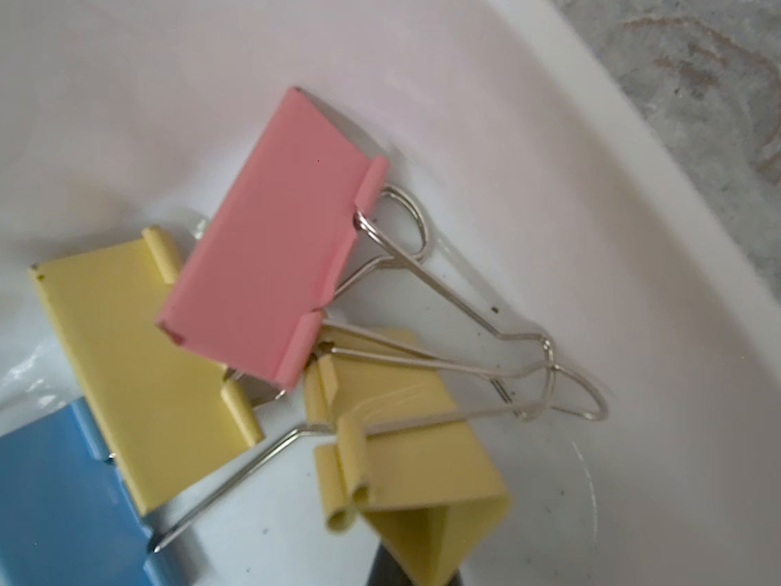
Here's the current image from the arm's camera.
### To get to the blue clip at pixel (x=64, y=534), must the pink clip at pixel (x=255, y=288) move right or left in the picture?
left

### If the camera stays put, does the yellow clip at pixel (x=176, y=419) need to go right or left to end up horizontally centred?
right

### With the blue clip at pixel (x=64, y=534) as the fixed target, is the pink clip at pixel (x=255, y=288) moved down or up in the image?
down

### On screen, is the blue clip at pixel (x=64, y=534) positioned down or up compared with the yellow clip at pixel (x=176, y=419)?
down

